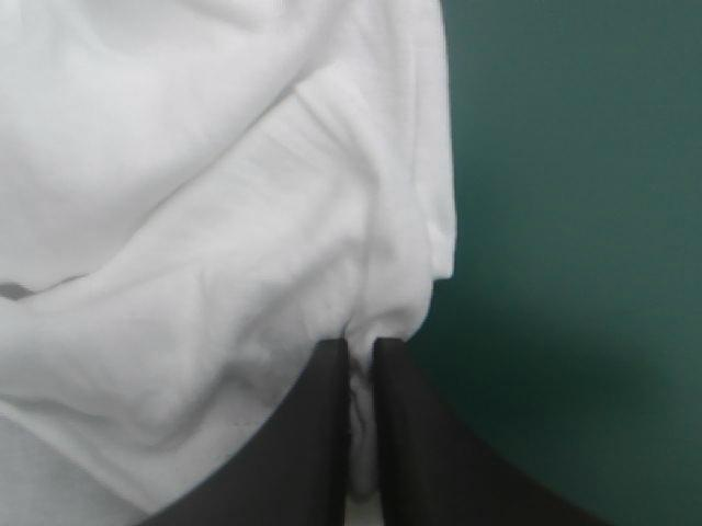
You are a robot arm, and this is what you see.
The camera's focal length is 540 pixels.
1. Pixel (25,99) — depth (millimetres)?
112 millimetres
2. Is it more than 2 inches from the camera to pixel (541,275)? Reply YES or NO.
YES
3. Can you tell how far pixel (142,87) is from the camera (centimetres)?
11.4 centimetres
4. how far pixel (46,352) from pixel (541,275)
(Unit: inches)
3.9 inches
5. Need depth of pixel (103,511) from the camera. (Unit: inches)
4.9 inches
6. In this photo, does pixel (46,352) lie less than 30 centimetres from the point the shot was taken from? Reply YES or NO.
YES
